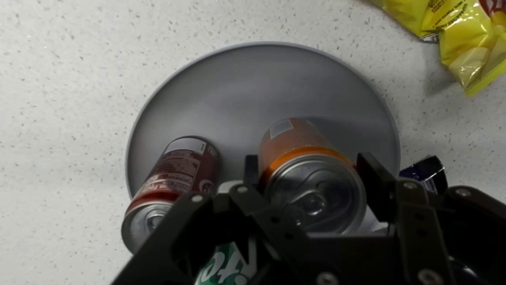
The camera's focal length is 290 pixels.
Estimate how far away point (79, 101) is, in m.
0.26
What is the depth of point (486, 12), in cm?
21.7
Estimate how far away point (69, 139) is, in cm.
27.1
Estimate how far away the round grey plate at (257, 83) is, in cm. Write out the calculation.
Physical span ≈ 22.7 cm
Opposite edges: (134, 124), (385, 104)
Apparent span = √((385 − 134)² + (124 − 104)²) = 252 px
Distance = focal length × physical span / apparent span = 290 × 22.7 / 252 = 26.1 cm
